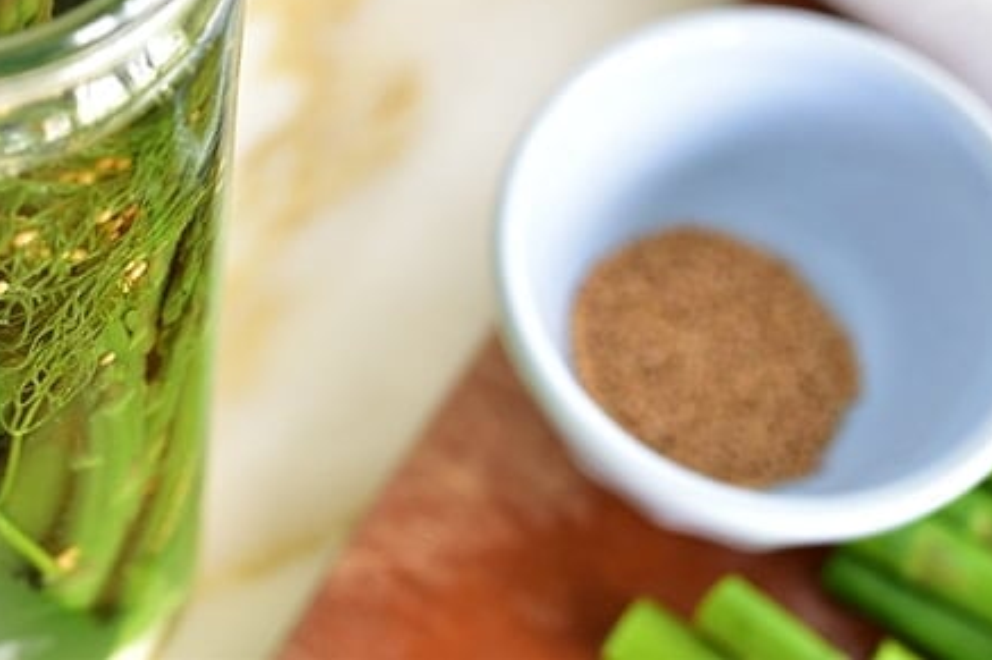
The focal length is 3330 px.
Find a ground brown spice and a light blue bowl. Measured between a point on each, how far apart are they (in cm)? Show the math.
Ground brown spice: pixel (713, 354), depth: about 58.3 cm
Light blue bowl: pixel (827, 212), depth: about 60.9 cm
Offset across the image: about 3.4 cm
Depth offset = 60.9 - 58.3 = 2.6 cm
Total distance = sqrt(offset across the image^2 + depth offset^2) = sqrt(3.4^2 + 2.6^2) = 4.3 cm
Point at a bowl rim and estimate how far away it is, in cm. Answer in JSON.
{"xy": [766, 504], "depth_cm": 52.7}
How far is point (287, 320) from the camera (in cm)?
59.0
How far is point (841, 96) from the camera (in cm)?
59.3
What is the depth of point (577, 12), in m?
0.635
